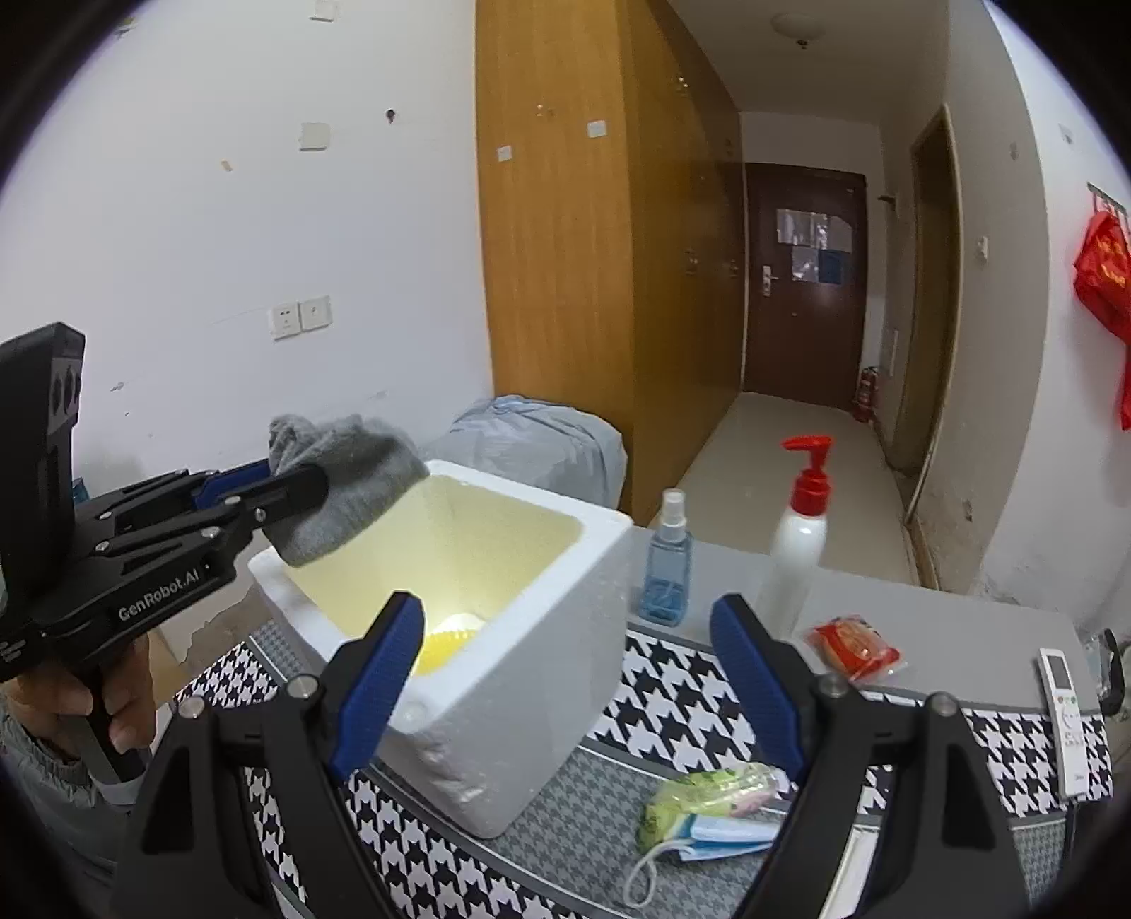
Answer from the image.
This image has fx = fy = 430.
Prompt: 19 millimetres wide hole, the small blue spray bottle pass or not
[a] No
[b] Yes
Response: [a] No

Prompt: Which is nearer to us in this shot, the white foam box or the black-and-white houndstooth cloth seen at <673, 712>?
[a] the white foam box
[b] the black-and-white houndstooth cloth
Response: [a] the white foam box

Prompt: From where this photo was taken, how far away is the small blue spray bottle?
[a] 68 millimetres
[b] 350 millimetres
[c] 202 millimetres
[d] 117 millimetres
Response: [b] 350 millimetres

